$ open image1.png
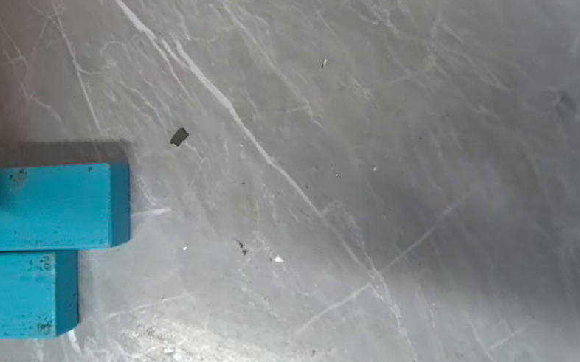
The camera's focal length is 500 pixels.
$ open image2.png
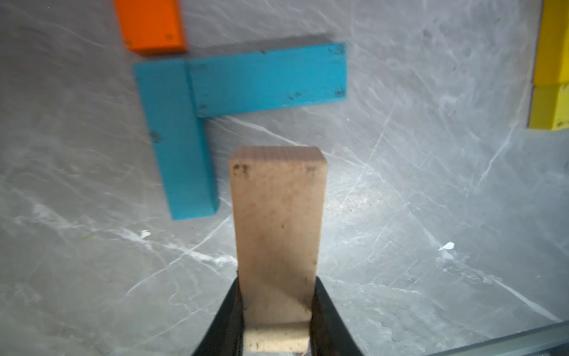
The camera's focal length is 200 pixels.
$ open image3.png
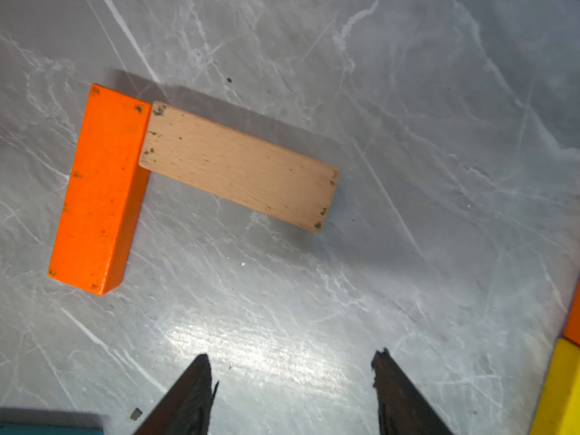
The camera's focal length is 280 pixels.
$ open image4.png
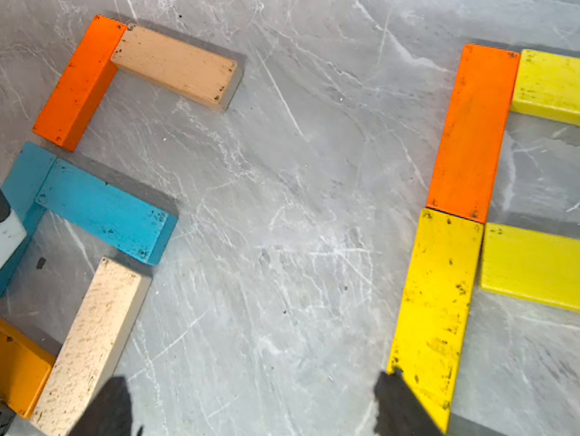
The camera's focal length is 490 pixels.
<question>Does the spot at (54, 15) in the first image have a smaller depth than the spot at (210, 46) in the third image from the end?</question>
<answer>no</answer>
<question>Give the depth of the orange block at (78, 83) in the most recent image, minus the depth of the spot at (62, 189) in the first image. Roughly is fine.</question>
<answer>5 inches</answer>
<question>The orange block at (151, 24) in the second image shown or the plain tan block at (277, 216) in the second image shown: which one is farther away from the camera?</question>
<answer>the orange block</answer>
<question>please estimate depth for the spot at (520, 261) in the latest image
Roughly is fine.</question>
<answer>10 inches</answer>
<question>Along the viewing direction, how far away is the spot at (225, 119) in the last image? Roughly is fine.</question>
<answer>12 inches</answer>
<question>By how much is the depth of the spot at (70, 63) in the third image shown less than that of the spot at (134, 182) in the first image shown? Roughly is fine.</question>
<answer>2 inches</answer>
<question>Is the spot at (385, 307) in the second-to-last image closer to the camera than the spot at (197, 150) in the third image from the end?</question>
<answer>no</answer>
